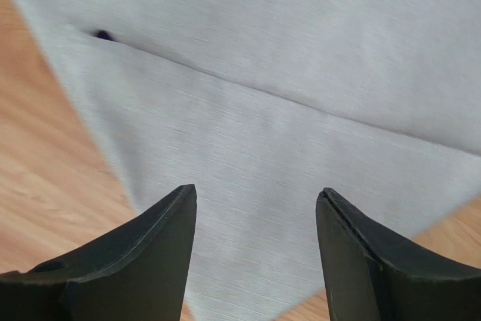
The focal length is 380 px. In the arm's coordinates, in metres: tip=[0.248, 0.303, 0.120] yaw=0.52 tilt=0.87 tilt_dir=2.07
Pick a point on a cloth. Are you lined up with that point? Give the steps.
Cloth: pixel (335, 64)
Spot straight below the gripper: (253, 177)
Offset right in the image ≈ 0.054 m
Offset up in the image ≈ 0.074 m
Image right, in the arm's axes = (cos(yaw), sin(yaw)) = (cos(0.52), sin(0.52)) = (0.868, 0.497)
Image up, in the arm's axes = (-sin(yaw), cos(yaw)) = (-0.497, 0.868)
Move = offset right * image right + offset up * image up = 0.054 * (0.868, 0.497) + 0.074 * (-0.497, 0.868) = (0.010, 0.091) m
Goal = tip + move = (0.248, 0.303) + (0.010, 0.091) = (0.258, 0.394) m
Length of the move = sqrt(0.010^2 + 0.091^2) = 0.092 m
Lined up (within 0.02 m)? 0.092 >= 0.02, so no
